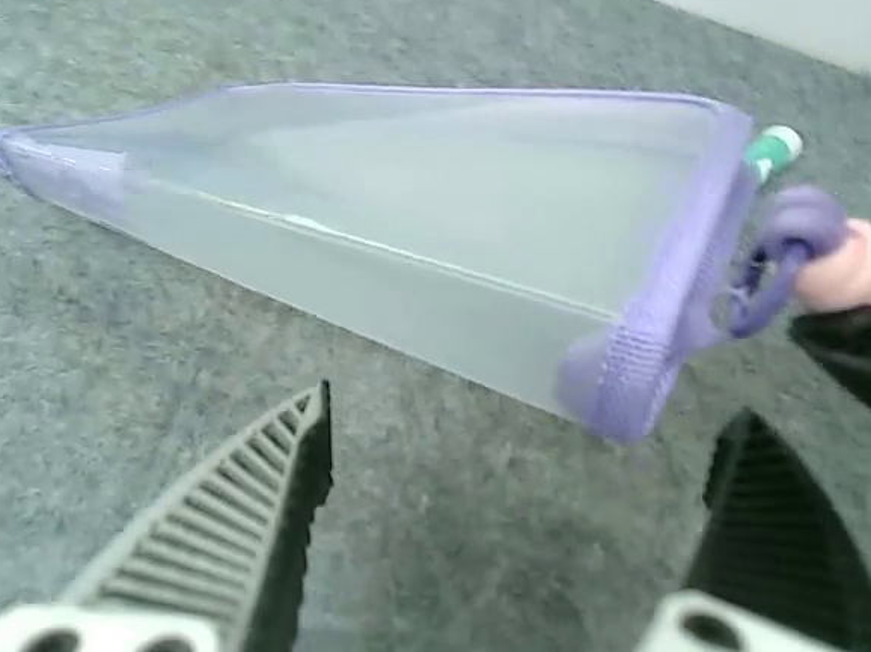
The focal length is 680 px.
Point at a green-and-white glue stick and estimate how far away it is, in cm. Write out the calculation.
Location: (778, 146)
Opposite edges: (761, 133), (785, 166)
Size in the image = √((785 - 761)² + (166 - 133)²) = 41 px
Actual size ≈ 2.1 cm
Distance = focal length · actual size / size in the image = 680 · 2.1 / 41 = 34.8 cm
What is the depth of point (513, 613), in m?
0.215
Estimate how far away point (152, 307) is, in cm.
25.1
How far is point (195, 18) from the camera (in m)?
0.347
